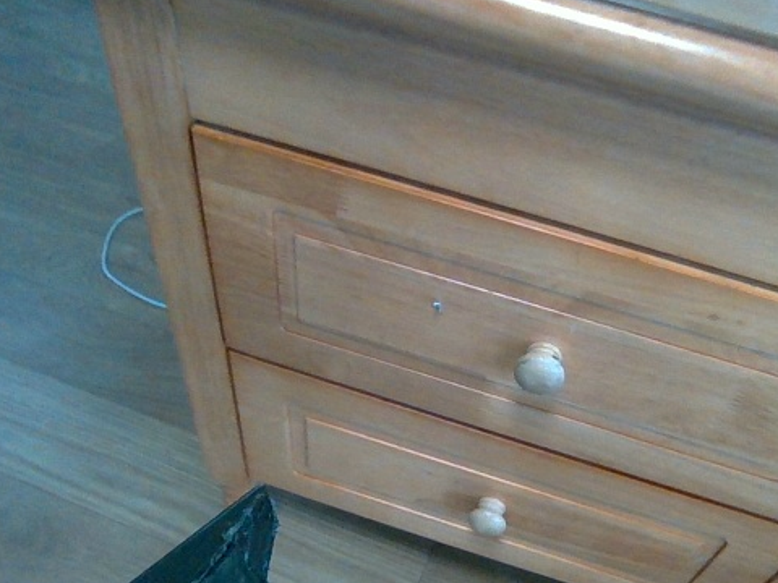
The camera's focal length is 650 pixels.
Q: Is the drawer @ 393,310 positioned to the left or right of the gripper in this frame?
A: left
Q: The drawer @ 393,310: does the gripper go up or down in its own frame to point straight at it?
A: down
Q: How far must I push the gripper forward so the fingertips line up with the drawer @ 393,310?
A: 22.9 centimeters
